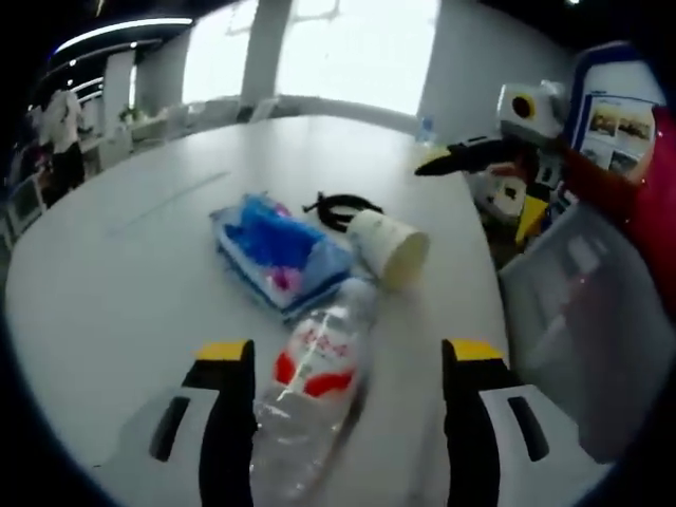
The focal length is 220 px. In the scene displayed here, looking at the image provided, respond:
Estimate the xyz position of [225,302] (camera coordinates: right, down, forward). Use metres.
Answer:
(-0.118, 0.054, 0.190)

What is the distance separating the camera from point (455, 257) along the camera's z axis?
0.318 m

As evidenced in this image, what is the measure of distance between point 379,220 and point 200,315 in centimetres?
21.2

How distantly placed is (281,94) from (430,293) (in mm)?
2956

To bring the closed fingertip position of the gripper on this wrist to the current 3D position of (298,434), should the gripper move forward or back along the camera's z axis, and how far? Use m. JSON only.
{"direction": "back", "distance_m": 0.041}

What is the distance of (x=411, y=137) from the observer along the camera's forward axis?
1469 mm

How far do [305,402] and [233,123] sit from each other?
8.808ft

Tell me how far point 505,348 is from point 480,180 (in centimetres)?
194.1

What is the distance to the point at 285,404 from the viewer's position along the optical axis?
0.093 meters

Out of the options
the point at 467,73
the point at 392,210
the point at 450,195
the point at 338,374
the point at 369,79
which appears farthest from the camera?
the point at 369,79

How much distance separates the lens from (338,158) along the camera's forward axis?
2.047 ft

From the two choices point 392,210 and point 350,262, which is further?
point 392,210

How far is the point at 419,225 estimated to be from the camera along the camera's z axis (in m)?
0.378

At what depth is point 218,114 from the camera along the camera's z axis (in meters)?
1.842

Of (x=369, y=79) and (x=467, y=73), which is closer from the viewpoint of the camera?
(x=467, y=73)

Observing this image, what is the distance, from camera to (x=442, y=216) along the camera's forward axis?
0.432 metres

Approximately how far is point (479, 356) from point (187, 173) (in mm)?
600

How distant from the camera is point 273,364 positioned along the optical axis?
0.154 m

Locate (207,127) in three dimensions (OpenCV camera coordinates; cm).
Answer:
(-155.0, -133.1, 187.2)

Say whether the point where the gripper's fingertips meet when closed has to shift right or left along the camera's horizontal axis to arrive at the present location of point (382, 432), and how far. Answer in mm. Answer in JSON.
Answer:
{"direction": "right", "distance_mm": 29}

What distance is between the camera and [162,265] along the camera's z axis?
0.665 feet

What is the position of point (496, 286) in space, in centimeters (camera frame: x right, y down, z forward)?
(22.3, 5.9, 27.7)

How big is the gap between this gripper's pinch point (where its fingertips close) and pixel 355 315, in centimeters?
4.5

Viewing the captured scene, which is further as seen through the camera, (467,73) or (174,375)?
(467,73)

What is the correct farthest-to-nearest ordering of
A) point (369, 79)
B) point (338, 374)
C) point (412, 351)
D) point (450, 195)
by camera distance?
point (369, 79) > point (450, 195) > point (412, 351) > point (338, 374)

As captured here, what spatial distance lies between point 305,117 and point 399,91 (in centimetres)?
112.6

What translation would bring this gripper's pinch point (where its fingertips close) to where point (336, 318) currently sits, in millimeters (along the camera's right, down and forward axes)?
(-5, -2, 22)
